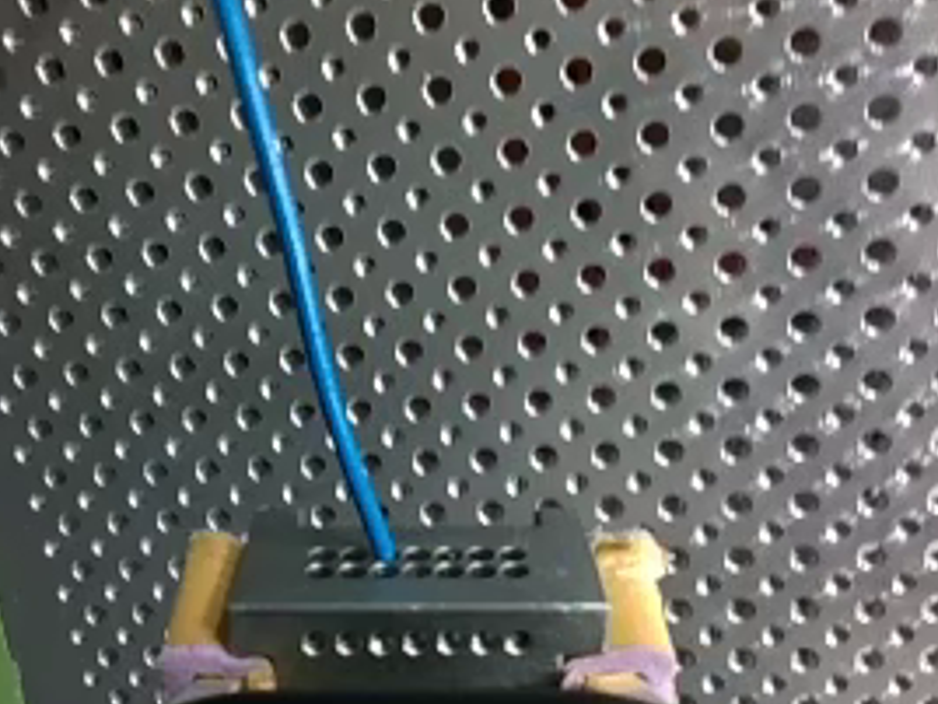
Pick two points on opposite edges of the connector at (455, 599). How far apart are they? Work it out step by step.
Actual size ≈ 4.0 cm
Endpoints: (228, 605), (599, 596)
Size in the image = √((599 − 228)² + (605 − 596)²) = 371 px
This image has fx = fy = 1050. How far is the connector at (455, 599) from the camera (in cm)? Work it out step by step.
Depth = focal length × actual size ÷ size in the image = 1050 × 4.0 ÷ 371 = 11.3 cm
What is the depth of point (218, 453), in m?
0.371
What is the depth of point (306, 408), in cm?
36.2
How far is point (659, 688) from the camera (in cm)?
11.3
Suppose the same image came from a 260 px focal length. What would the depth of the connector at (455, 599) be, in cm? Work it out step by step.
Depth = focal length × actual size ÷ size in the image = 260 × 4.0 ÷ 371 = 2.8 cm
